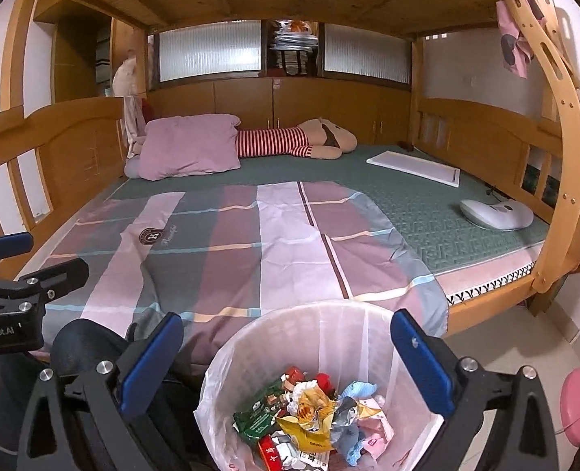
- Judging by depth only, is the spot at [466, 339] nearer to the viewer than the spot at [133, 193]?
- Yes.
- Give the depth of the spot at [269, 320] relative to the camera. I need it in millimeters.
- The distance between the lens and the spot at [269, 320] is 329 mm.
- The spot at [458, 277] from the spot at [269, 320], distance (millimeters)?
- The distance separating the spot at [458, 277] and the spot at [269, 320] is roughly 428 mm.
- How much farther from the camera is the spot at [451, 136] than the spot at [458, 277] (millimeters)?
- The distance from the camera to the spot at [451, 136] exceeds that to the spot at [458, 277] by 798 mm.
